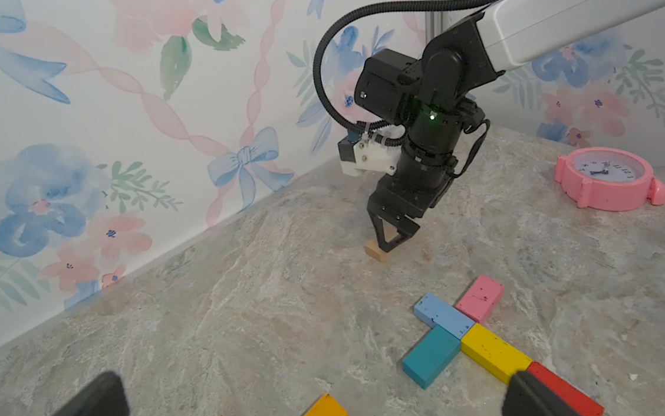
(1) The spot at column 40, row 215 or the spot at column 35, row 406: which one is farther away from the camera?
Solution: the spot at column 40, row 215
(2) How far off is the spot at column 346, row 30 from whoever took this picture?
Solution: roughly 74.8 centimetres
(3) camera to the spot at column 276, row 55 distance pls
Solution: roughly 66.8 centimetres
(4) Which one is deeper in the image, the spot at column 494, row 213 or the spot at column 106, row 61?
Solution: the spot at column 494, row 213
